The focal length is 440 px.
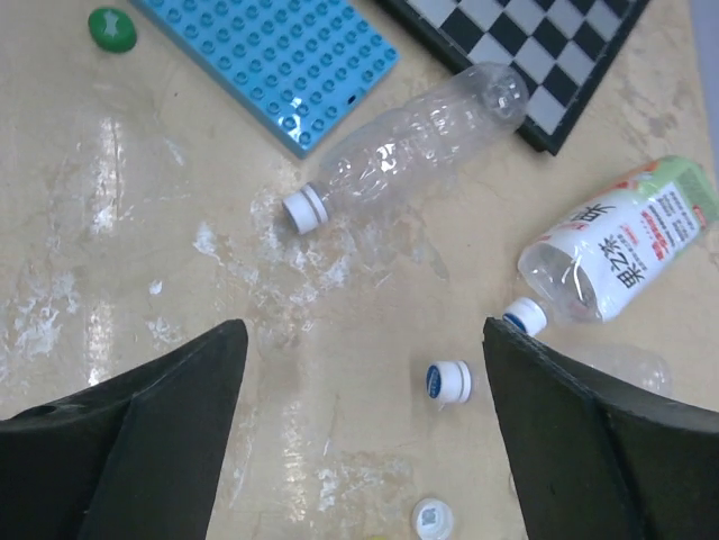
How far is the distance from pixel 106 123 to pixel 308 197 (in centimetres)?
15.4

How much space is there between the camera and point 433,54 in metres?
0.406

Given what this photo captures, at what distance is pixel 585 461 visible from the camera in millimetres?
78

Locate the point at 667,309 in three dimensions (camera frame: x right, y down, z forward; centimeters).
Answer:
(31.1, 3.4, 45.4)

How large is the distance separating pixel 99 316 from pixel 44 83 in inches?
6.54

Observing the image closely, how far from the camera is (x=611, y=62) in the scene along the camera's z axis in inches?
17.75

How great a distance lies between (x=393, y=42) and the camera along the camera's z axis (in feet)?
1.299

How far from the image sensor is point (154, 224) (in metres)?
0.312

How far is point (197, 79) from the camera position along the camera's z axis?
336 millimetres

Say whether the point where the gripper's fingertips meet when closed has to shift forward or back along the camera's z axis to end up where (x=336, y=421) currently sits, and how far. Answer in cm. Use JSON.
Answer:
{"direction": "forward", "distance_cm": 18.2}

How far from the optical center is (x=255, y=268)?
329 mm

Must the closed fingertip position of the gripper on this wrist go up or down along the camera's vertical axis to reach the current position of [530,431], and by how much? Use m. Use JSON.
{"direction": "down", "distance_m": 0.019}

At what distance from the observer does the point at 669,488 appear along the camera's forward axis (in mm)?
58

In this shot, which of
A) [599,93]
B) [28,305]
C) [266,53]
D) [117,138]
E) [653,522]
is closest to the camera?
[653,522]

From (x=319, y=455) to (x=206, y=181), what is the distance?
21.8 cm

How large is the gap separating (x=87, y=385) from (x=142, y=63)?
0.763ft

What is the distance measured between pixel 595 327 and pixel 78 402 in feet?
1.431

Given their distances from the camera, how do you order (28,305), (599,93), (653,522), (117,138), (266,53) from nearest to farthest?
(653,522) < (28,305) < (117,138) < (266,53) < (599,93)

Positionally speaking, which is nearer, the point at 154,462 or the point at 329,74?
the point at 154,462

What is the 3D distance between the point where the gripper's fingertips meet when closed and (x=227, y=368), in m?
0.046

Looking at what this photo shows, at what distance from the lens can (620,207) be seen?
0.357 meters

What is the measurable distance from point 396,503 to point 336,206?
0.230m

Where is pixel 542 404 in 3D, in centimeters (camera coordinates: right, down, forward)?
(3.8, 2.8, 9.6)

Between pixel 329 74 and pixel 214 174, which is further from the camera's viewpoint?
pixel 329 74

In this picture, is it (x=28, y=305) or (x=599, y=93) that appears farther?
(x=599, y=93)

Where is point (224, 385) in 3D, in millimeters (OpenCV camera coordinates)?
(-40, 30, 123)

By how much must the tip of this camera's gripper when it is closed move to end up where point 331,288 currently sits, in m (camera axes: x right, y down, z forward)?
(-0.027, -0.009, 0.196)
